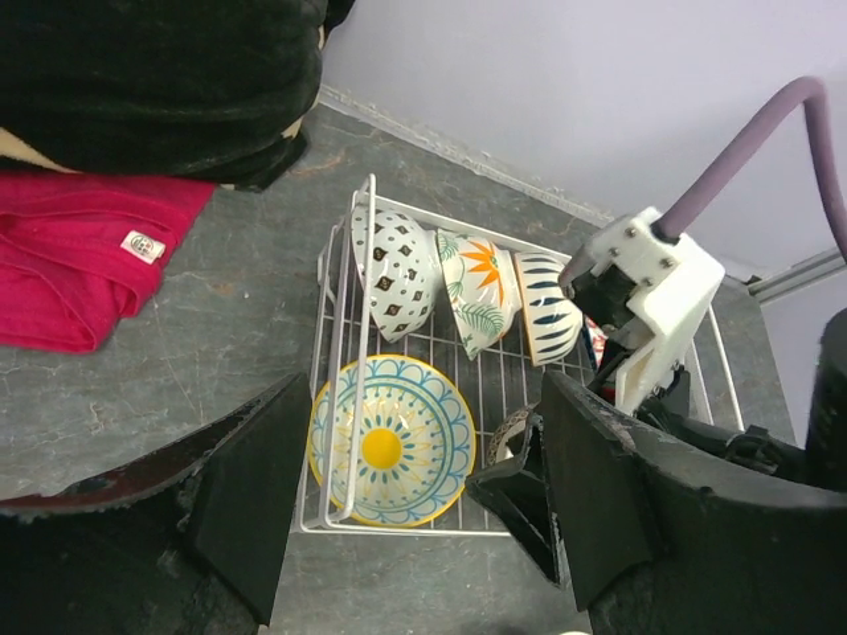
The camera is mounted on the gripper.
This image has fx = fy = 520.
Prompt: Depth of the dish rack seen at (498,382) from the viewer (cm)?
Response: It's roughly 55.4 cm from the lens.

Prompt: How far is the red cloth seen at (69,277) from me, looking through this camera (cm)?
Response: Roughly 37.5 cm.

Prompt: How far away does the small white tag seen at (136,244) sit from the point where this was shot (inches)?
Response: Approximately 15.8 in.

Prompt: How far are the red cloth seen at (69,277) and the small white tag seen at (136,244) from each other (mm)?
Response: That's roughly 52 mm.

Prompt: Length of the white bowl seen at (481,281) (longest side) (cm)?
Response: Roughly 9.1 cm at its longest.

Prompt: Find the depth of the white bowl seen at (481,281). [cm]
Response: The depth is 41.6 cm.

